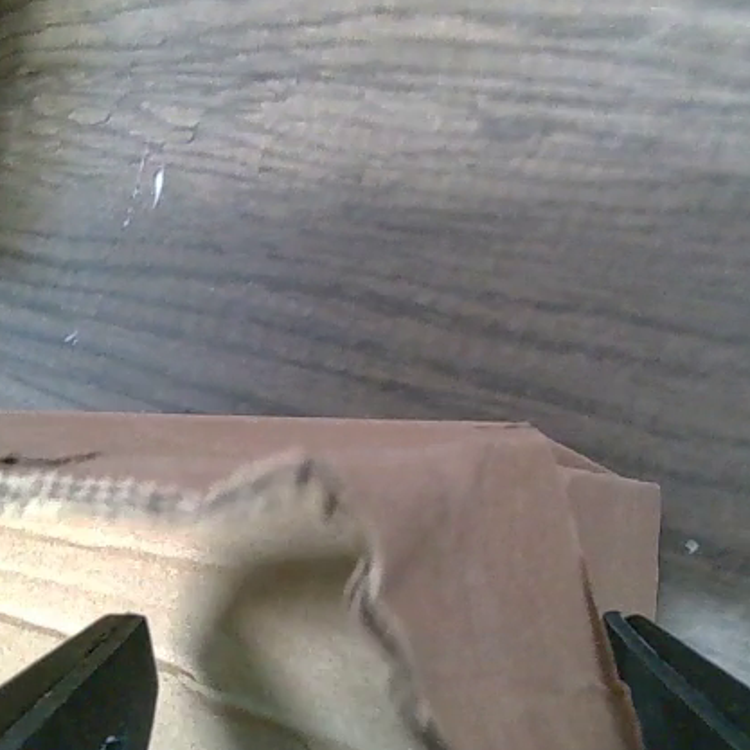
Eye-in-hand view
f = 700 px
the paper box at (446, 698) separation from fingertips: 16 mm
